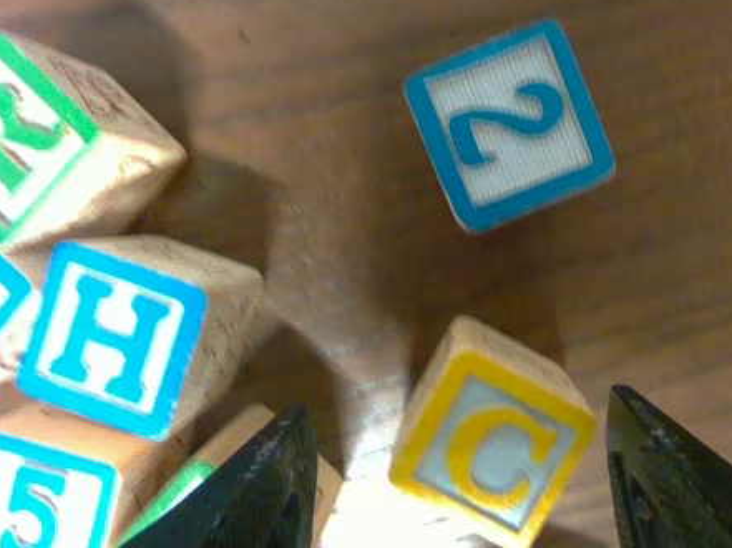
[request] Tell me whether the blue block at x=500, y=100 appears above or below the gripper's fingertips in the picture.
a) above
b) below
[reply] a) above
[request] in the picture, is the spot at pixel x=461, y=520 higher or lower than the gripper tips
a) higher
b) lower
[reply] b) lower
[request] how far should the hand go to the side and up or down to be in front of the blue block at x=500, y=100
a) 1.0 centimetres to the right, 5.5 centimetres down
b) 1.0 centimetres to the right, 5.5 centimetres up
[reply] b) 1.0 centimetres to the right, 5.5 centimetres up
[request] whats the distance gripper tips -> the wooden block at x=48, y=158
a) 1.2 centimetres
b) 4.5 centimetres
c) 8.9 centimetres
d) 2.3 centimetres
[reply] c) 8.9 centimetres
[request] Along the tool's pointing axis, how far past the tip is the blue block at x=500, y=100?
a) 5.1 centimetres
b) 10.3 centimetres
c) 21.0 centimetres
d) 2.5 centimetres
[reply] d) 2.5 centimetres
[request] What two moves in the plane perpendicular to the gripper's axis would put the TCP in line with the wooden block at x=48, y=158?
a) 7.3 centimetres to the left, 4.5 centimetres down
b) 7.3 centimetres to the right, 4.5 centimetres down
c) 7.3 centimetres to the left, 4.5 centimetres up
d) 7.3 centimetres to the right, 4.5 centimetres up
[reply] c) 7.3 centimetres to the left, 4.5 centimetres up
